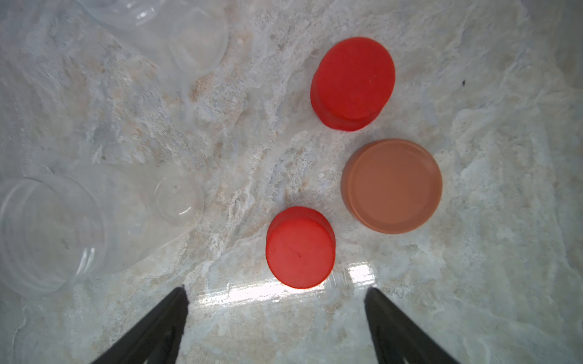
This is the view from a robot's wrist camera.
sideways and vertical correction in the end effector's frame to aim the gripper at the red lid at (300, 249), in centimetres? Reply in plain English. You'd move 1.7 centimeters to the right and 4.1 centimeters down.
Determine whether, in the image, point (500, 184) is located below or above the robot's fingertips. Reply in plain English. In the image, point (500, 184) is above the robot's fingertips.
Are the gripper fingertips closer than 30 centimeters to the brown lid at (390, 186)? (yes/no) Yes.
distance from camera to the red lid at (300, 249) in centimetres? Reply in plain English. Roughly 17.9 centimeters.
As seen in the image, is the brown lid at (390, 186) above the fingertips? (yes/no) Yes.
